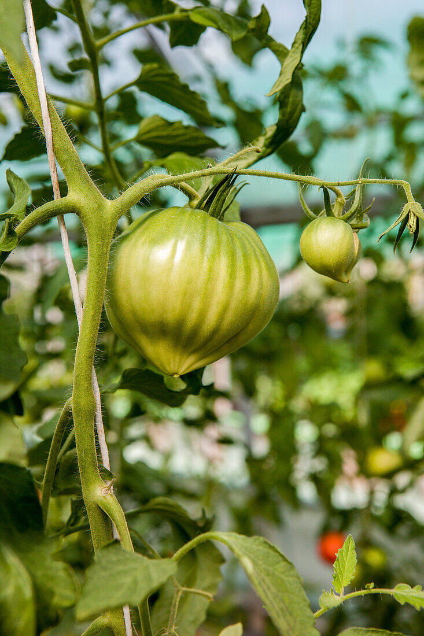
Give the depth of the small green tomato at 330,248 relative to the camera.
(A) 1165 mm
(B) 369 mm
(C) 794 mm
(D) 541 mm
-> B
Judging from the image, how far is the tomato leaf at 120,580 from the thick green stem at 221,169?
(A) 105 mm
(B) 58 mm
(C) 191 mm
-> C
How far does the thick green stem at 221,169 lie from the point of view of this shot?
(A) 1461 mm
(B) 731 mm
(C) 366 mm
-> C
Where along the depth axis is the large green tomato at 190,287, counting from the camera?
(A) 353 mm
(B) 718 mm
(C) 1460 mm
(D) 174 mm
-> A
